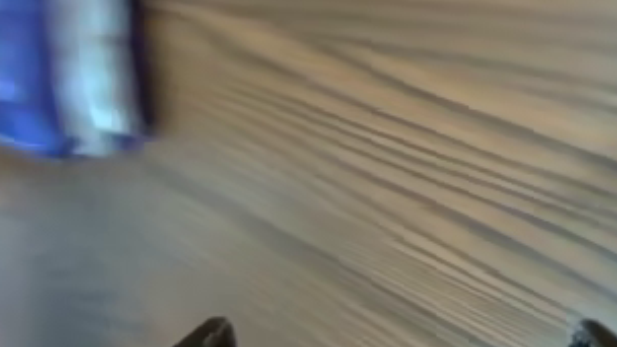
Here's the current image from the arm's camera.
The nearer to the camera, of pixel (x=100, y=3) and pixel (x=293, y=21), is pixel (x=293, y=21).
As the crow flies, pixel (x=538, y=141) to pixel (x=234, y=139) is 0.13m.
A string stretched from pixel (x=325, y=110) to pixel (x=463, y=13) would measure 0.06m.
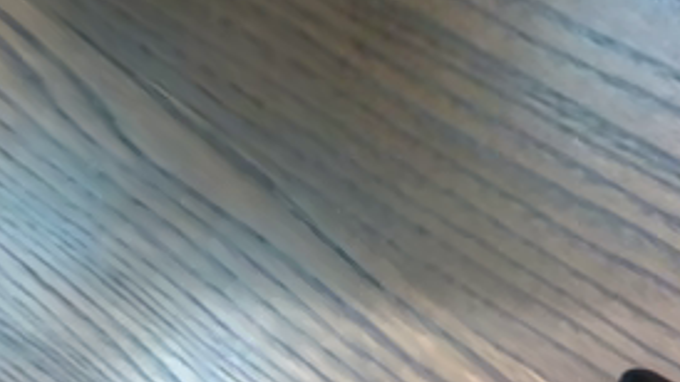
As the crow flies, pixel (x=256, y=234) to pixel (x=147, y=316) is 0.04m.
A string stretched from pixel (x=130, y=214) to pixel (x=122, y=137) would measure 0.02m.
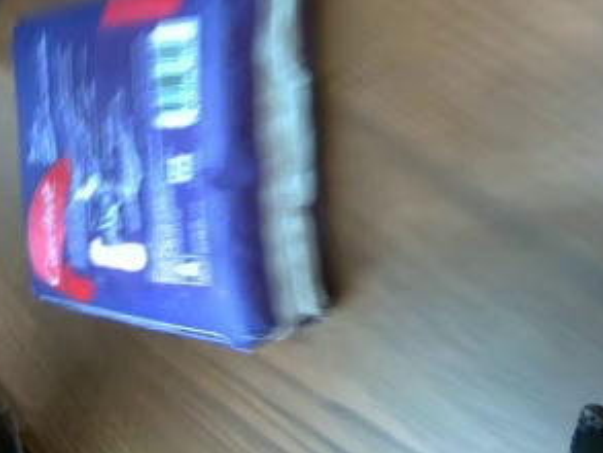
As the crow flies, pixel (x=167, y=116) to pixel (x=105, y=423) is 0.21m.
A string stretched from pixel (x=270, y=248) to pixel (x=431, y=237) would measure 0.06m.
